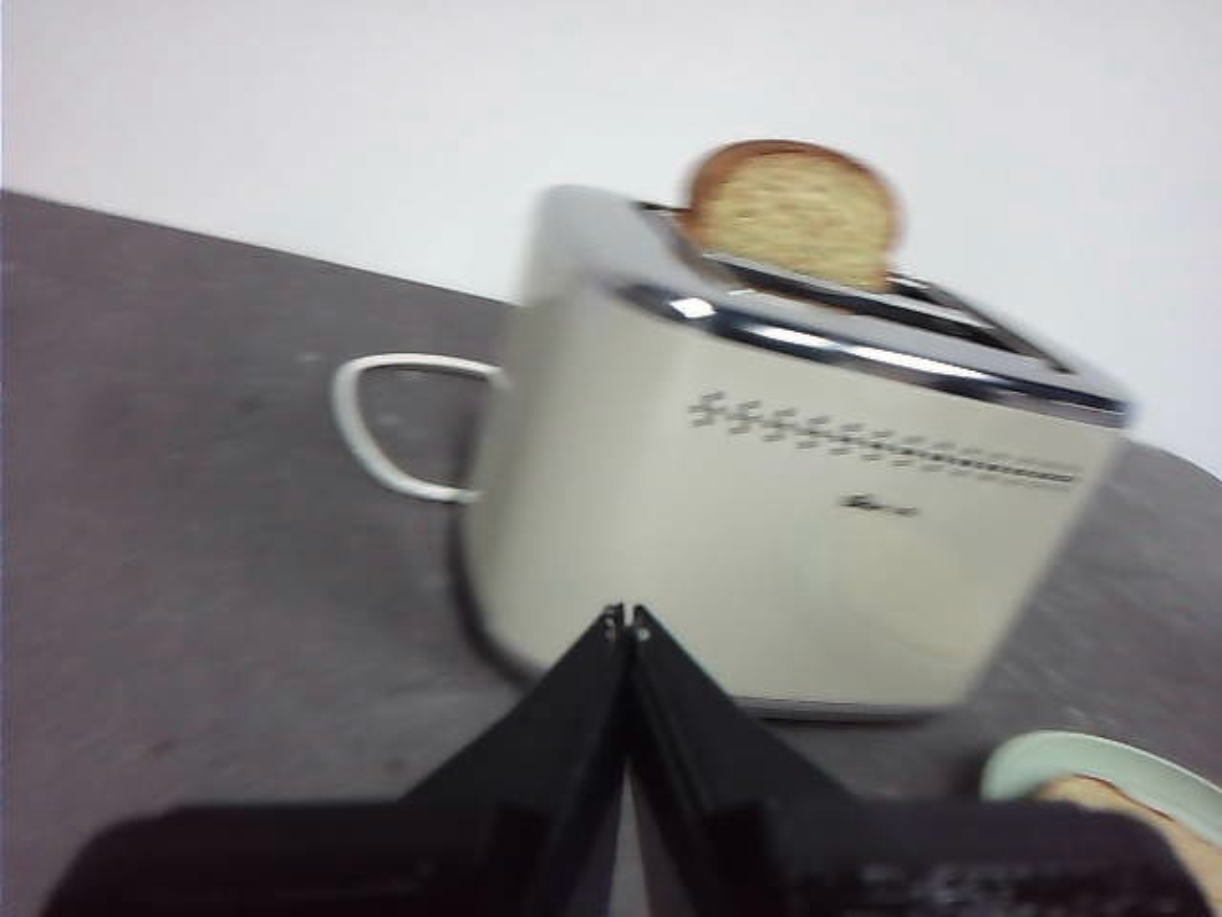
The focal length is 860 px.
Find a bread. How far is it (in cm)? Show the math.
Location: (791, 205)
Edges: (693, 179), (896, 232)
Size in the image = sqrt((896 - 693)^2 + (232 - 179)^2) = 210 px
Physical size ≈ 9.5 cm
Depth = focal length * physical size / size in the image = 860 * 9.5 / 210 = 38.9 cm
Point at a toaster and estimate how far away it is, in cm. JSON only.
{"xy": [837, 478], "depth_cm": 31.4}
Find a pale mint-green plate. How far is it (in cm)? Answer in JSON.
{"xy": [1033, 759], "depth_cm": 40.1}
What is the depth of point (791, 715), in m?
0.384
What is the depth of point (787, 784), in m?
0.081
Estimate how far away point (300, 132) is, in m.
0.685
